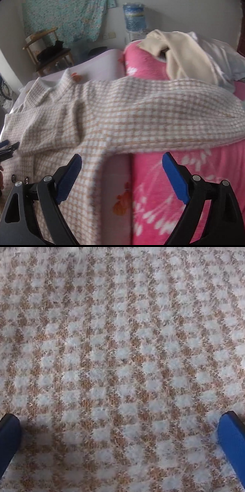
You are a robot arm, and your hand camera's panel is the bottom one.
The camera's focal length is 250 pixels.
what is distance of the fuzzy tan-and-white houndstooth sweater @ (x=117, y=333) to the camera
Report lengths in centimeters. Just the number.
12.5
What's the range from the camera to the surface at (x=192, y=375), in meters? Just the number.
0.115
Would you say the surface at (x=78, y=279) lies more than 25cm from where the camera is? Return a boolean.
False
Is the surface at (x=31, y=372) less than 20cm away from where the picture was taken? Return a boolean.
True
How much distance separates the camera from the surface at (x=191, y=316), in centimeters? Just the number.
12.9
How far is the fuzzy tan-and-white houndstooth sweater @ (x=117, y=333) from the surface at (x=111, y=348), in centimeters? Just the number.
1.0
